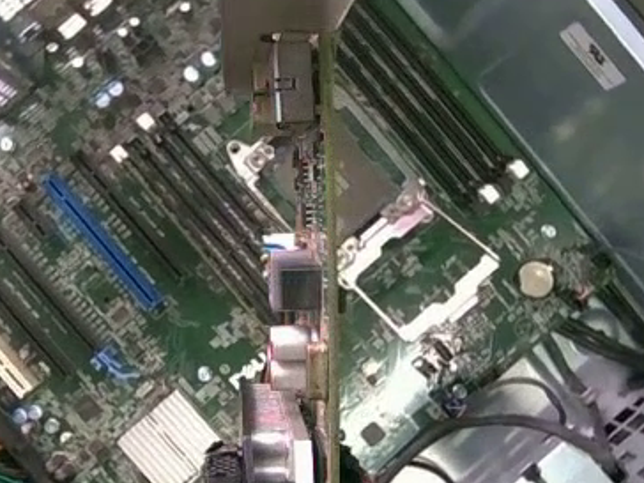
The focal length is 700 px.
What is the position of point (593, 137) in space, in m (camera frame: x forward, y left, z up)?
(0.328, -0.121, 0.047)

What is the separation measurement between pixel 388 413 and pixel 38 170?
0.234m

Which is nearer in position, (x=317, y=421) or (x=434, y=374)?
(x=317, y=421)

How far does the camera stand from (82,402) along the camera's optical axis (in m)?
0.366

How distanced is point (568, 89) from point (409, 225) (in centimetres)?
10.4

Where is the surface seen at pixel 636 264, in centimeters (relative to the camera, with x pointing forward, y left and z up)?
(38.3, -16.4, -1.2)

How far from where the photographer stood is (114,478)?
1.208ft

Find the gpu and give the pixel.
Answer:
(306,186)

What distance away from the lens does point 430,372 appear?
38.5 centimetres

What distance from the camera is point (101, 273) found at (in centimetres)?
37.0

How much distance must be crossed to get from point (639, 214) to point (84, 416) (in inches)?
11.73

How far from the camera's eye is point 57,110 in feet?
1.211

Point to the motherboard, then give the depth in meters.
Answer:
[128,239], 0.370 meters

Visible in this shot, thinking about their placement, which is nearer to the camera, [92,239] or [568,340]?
[92,239]

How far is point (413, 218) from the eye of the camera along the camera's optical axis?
0.380 m

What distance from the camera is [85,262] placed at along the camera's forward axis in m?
0.369

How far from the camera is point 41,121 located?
368mm

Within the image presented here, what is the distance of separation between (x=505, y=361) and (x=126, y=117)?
0.247m

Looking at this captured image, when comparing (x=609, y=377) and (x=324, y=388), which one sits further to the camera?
(x=609, y=377)
